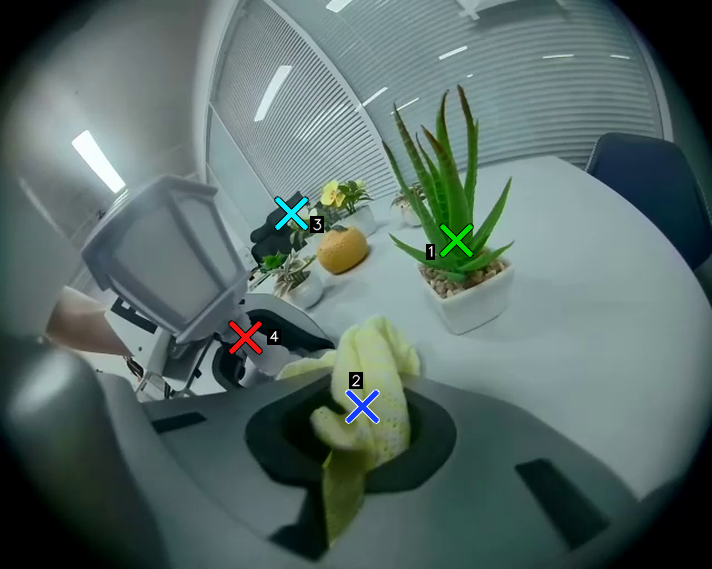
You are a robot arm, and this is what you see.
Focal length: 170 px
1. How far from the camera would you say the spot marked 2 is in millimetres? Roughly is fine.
56
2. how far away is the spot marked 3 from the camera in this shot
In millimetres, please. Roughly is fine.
1030
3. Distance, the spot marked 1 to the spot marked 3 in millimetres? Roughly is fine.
1146
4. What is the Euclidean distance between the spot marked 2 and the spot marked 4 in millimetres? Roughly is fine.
74
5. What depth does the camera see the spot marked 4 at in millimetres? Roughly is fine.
86
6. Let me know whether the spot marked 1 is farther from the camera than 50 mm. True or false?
True
